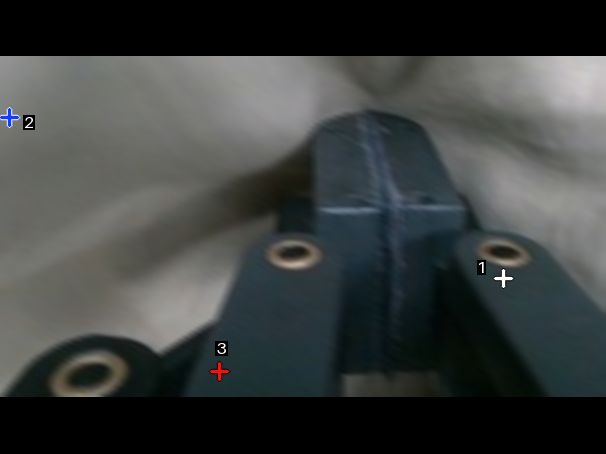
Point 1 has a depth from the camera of 7.3 cm.
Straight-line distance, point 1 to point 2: 11.5 cm.
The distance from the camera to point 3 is 6.0 cm.
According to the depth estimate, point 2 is 13.6 cm from the camera.
